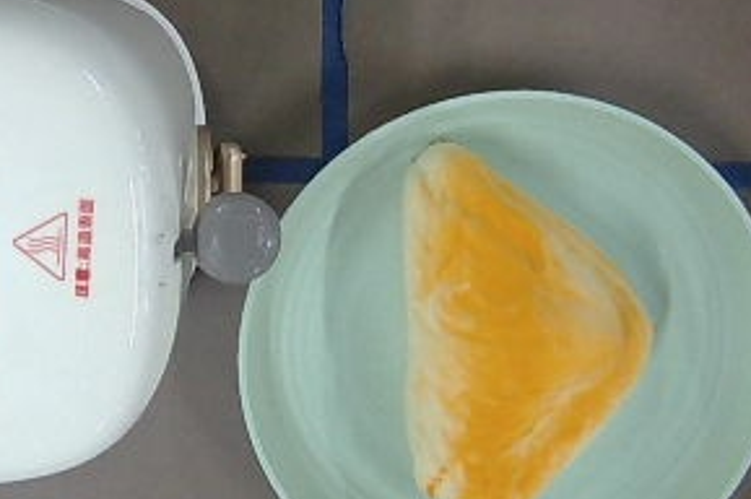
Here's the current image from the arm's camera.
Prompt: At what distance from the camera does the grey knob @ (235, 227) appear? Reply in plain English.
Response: The grey knob @ (235, 227) sits about 31.6 cm away.

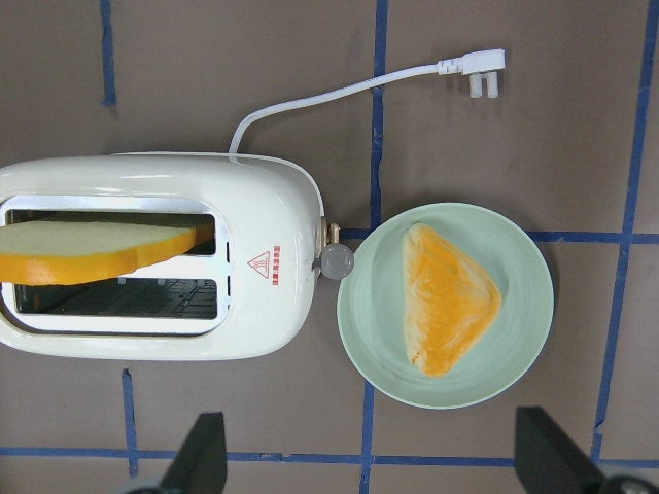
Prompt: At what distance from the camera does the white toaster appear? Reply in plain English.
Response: The white toaster sits about 29.9 cm away.

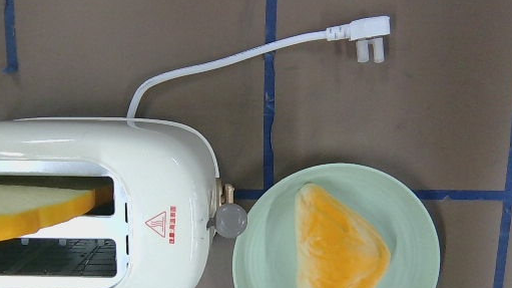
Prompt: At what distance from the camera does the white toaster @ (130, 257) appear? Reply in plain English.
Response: The white toaster @ (130, 257) sits about 30.4 cm away.

